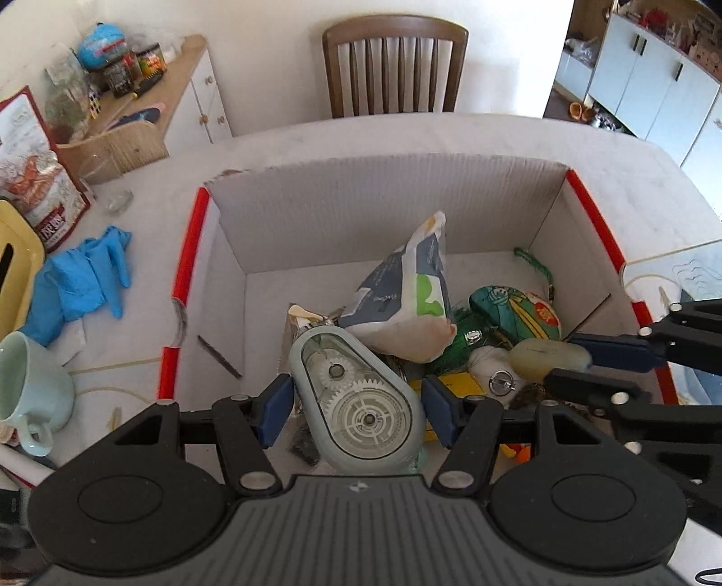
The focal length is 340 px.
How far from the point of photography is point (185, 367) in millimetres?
157

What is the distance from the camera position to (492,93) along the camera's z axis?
3.501 feet

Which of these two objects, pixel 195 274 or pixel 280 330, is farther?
pixel 280 330

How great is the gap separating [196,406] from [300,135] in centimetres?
37.2

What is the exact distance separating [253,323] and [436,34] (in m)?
1.00

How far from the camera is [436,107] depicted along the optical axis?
1.01m

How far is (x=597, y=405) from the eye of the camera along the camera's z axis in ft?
0.39

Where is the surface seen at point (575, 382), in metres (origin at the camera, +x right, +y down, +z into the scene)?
(0.105, 0.040, 0.133)

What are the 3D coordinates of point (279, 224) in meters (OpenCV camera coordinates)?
(-0.058, -0.057, 0.248)

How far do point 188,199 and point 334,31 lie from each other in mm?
711

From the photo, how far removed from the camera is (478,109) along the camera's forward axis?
112.9cm

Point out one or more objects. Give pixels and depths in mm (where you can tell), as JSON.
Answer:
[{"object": "small pale green charm", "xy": [548, 359], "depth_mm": 155}, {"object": "cluttered sideboard", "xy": [172, 90], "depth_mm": 506}, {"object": "white-and-grey bag", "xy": [406, 293], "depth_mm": 177}, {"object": "open cardboard box", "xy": [384, 212], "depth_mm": 250}, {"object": "mint mug", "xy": [32, 392]}, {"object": "green cartoon pouch", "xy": [515, 313], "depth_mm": 221}]

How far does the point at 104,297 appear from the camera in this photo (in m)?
0.27

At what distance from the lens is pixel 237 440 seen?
76 mm

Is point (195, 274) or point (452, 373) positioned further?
point (452, 373)

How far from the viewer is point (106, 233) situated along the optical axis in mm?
315

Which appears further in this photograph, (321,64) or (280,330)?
(321,64)

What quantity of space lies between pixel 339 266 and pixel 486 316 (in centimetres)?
13.3
